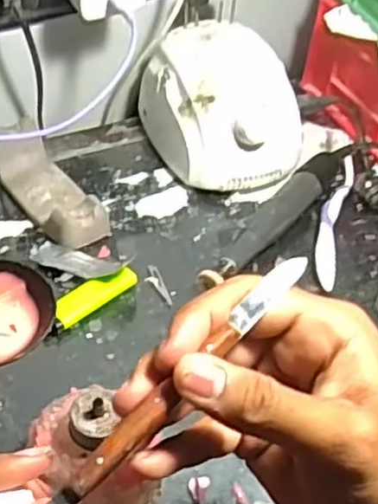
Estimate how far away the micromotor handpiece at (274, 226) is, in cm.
52.7
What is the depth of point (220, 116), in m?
0.531
